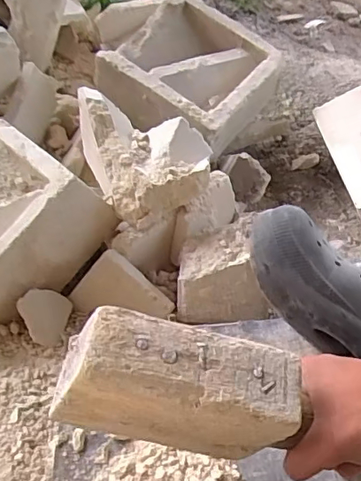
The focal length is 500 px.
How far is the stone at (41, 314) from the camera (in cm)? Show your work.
Edge pixels: (44, 289), (44, 346)
Actual size ≈ 6.2 cm
Size in the image = 346 − 289 = 57 px
Distance from the camera = focal length × actual size ÷ size in the image = 500 × 6.2 ÷ 57 = 54.4 cm
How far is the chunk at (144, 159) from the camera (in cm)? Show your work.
Edge pixels: (78, 90), (202, 191)
Actual size ≈ 19.1 cm
Size in the image = √((202 − 78)² + (191 − 90)²) = 160 px
Distance from the camera = focal length × actual size ÷ size in the image = 500 × 19.1 ÷ 160 = 59.7 cm
